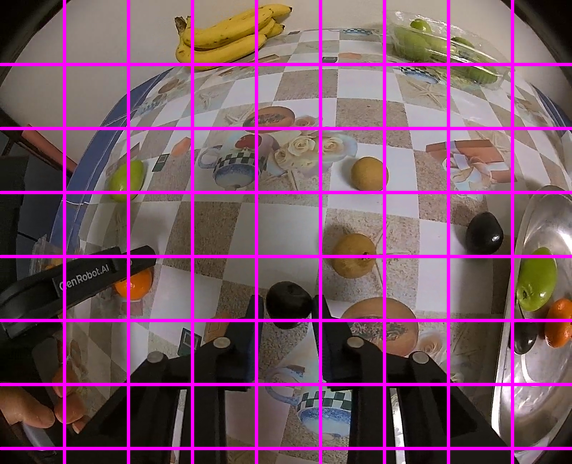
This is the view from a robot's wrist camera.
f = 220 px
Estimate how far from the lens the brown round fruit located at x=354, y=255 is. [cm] About 11.4 cm.
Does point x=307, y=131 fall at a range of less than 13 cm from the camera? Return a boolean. False
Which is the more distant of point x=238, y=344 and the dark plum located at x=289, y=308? The dark plum located at x=289, y=308.
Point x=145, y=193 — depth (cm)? About 20.8 cm.
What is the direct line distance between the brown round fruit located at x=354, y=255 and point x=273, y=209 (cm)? About 7.1 cm.
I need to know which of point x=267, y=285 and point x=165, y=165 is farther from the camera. Point x=165, y=165.
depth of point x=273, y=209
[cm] About 15.9 cm.
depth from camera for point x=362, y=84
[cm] About 17.4 cm.
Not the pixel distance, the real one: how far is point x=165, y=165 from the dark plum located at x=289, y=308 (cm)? About 21.2 cm.
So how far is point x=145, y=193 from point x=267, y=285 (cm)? About 18.0 cm.
